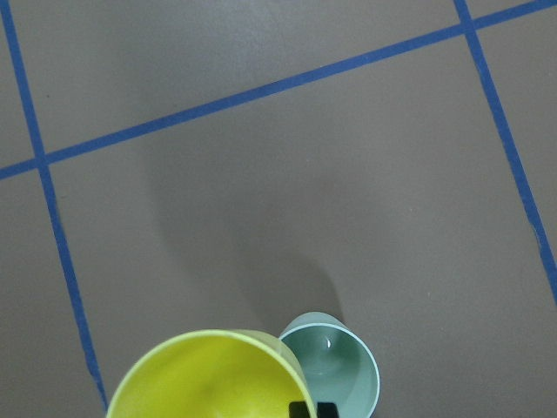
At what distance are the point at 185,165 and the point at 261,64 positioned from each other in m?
0.113

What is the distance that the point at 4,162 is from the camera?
1.212ft

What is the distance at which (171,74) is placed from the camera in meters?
0.364

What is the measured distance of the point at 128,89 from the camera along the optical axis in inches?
14.41

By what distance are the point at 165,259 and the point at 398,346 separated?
0.215 meters

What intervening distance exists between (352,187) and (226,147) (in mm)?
117

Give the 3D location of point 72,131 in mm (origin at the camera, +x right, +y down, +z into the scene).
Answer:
(-189, -69, 367)

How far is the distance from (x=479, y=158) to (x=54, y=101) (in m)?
0.385

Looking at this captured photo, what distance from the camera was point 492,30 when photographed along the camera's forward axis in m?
0.351

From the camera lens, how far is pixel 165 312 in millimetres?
355

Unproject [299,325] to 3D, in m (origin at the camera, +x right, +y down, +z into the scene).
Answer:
(0.014, 0.080, 0.274)

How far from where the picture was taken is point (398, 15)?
35.6 cm

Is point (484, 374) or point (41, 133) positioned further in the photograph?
point (41, 133)

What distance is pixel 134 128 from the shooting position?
14.32 inches

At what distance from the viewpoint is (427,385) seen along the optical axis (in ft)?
1.113

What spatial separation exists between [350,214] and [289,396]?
17.4cm

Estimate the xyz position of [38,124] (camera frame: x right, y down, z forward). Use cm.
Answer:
(-22.1, -7.6, 36.9)

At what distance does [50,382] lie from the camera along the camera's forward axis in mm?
357

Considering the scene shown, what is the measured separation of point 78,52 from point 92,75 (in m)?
0.026

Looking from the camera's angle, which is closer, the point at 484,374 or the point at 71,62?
the point at 484,374

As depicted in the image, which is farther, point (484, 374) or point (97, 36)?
point (97, 36)
